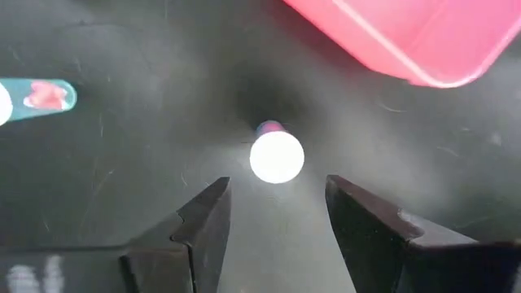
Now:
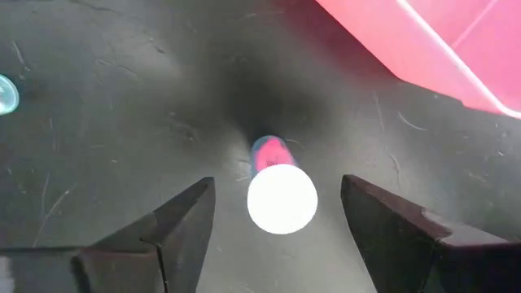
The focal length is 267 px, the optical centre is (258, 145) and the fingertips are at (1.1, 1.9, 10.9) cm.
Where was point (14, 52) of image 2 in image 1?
[75, 64]
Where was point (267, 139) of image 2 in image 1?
[267, 122]
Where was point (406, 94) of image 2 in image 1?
[384, 84]
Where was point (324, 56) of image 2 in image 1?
[314, 57]
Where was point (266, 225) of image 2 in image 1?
[265, 176]
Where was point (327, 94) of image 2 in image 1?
[318, 87]
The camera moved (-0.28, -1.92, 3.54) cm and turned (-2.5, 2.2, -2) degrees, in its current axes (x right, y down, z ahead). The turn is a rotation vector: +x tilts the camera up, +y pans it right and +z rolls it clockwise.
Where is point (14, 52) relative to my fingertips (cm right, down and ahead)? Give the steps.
Match in image 1: (75, 64)
Lens distortion: small
With the camera's turn undone = (75, 64) rotated by (2.5, -2.2, 2) degrees = (60, 42)
Parallax in x = 60 − 14 = 46 px
Pixels from centre = 60 − 258 = -198 px
Depth = (focal length × move right − pixels from centre × move ahead) / parallax = (267 × (-0.28) − (-198) × 3.54) / 46 = (-74.76 − (-700.92)) / 46 = 626.16 / 46 = 13.6 cm
Right of the camera ≈ -12.6 cm
Down from the camera ≈ -4.8 cm
Offset = (right, down, depth) − fingertips = (-12.6, -4.8, 13.6) − (1.1, 1.9, 10.9) = (-13.7, -6.7, 2.7) cm
Is that point where the fingertips would close? no
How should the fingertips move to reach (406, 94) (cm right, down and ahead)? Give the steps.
Match in image 1: (384, 84)
Lens distortion: small
With the camera's turn undone = (384, 84) rotated by (2.5, -2.2, 2) degrees = (375, 77)
Parallax in x = 375 − 406 = -31 px
Pixels from centre = 375 − 258 = 117 px
Depth = (focal length × move right − pixels from centre × move ahead) / parallax = (267 × (-0.28) − 117 × 3.54) / (-31) = (-74.76 − 414.18) / (-31) = -488.94 / (-31) = 15.8 cm
Right of the camera = (x − centre x) × depth / focal length = (406 − 258) × 15.8 / 267 = 8.8 cm
Down from the camera = (y − centre y) × depth / focal length = (94 − 145) × 15.8 / 267 = -3.0 cm
Offset = (right, down, depth) − fingertips = (8.8, -3.0, 15.8) − (1.1, 1.9, 10.9) = (7.7, -4.9, 4.9) cm
Is that point where the fingertips would close? no
